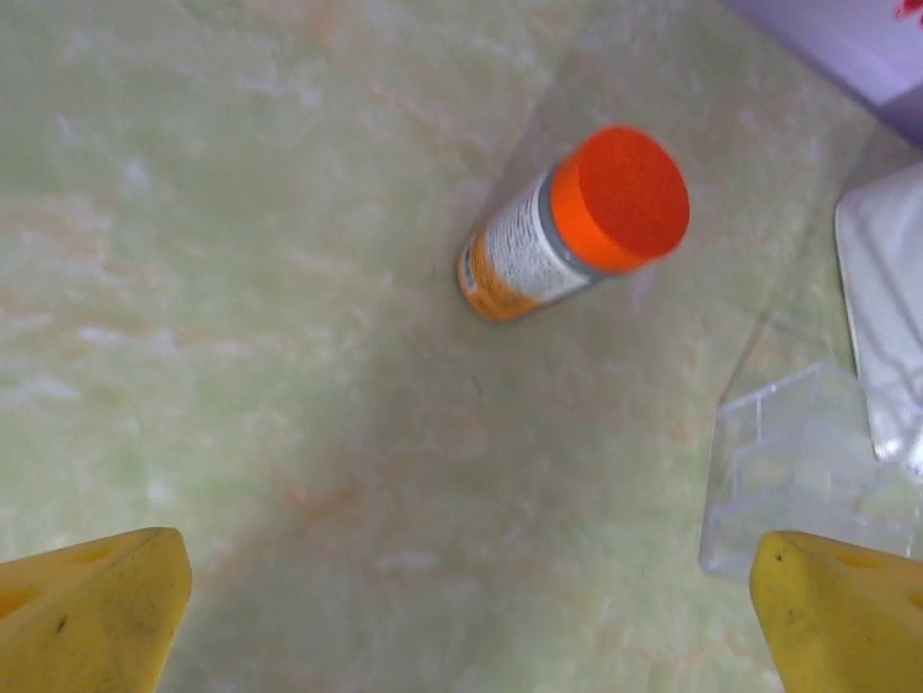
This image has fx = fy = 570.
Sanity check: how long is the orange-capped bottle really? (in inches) 4.4 inches
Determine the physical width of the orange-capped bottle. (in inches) 1.8 inches
